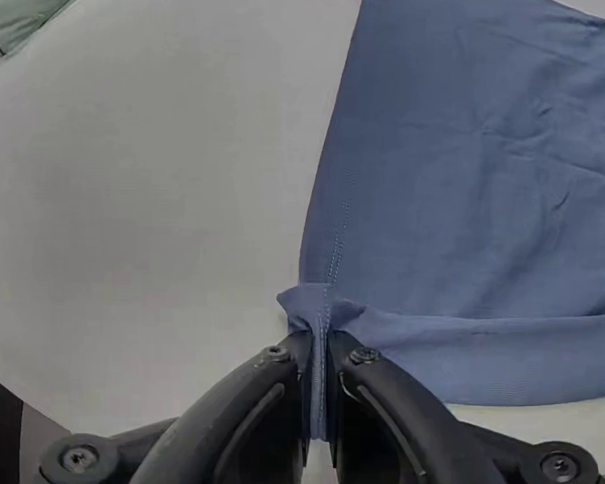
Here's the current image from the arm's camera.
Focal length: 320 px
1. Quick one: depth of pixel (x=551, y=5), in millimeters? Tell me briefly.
Roughly 254 mm from the viewpoint.
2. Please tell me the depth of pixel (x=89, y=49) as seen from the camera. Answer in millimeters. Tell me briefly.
That's 249 mm.
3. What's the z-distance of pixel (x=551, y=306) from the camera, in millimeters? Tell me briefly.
Looks like 152 mm.
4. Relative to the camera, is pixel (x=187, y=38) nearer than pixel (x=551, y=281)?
No
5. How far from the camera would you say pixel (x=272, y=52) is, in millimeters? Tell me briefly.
Roughly 215 mm.
